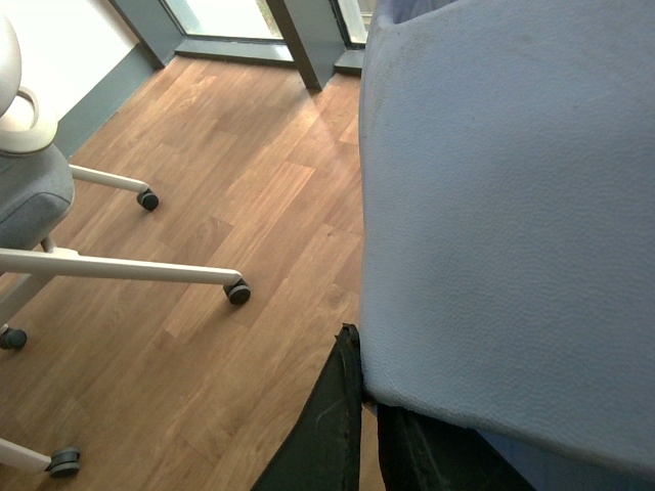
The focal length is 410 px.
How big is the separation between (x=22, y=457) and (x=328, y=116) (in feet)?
3.214

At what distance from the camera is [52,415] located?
0.875 metres

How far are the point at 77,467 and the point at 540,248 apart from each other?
968mm

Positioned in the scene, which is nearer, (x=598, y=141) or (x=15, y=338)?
(x=598, y=141)

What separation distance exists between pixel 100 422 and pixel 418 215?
949mm

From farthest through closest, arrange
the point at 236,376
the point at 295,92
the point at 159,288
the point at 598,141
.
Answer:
the point at 295,92
the point at 159,288
the point at 236,376
the point at 598,141

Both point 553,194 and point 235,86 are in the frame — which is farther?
point 235,86

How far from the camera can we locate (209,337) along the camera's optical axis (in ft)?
2.707

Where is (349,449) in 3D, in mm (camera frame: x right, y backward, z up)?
(3, -62, -30)

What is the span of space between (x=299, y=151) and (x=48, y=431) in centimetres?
83.8

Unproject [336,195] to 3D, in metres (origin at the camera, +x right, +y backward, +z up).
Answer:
(0.020, -0.905, 0.122)

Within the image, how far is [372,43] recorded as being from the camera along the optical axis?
98 millimetres

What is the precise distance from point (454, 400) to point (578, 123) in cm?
4.7

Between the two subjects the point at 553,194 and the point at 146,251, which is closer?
the point at 553,194

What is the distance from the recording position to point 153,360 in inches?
33.42

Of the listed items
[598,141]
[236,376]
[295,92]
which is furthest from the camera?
[295,92]

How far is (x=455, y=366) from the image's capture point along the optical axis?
6.6cm

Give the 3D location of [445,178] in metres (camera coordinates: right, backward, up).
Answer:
(0.020, -0.070, 0.012)

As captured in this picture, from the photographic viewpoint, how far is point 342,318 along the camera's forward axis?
74.0 centimetres

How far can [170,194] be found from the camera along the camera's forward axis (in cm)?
114.1

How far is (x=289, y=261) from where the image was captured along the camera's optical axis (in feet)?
2.811

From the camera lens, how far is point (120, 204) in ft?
3.950
